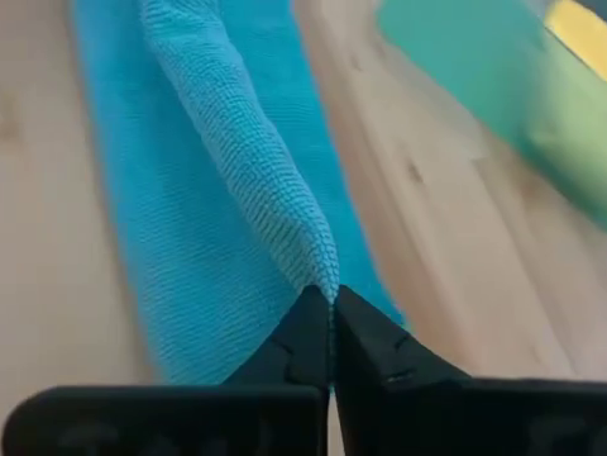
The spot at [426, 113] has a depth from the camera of 266 mm.
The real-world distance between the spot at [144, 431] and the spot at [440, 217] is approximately 226 mm.
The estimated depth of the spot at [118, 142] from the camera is 169 mm.
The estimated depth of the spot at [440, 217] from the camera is 240 mm.
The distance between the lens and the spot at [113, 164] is 167 mm.
